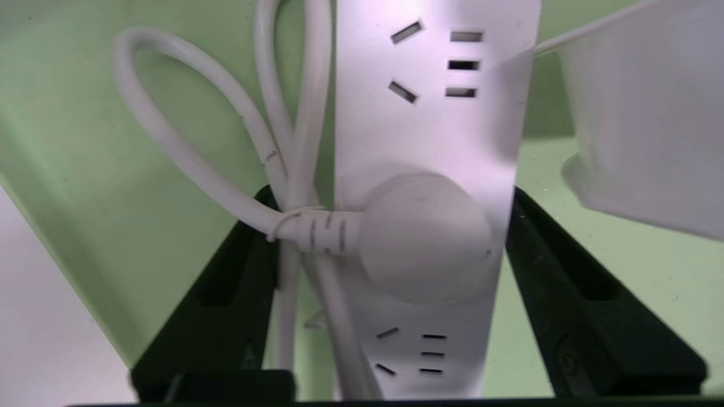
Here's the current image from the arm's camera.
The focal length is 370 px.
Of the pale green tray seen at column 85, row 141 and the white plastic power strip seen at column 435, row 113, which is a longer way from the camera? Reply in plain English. the pale green tray
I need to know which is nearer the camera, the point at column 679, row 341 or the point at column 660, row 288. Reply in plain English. Looks like the point at column 679, row 341.
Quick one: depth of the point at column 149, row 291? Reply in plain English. The camera is 150 mm from the point at column 149, row 291.
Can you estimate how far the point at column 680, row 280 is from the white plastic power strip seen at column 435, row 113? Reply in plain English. Close to 117 mm.
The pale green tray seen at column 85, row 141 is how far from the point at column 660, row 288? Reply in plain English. Best guess: 218 mm.
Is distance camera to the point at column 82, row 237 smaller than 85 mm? No
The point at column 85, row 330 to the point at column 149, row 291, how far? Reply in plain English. 41 mm
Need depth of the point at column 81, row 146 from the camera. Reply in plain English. Around 133 mm.
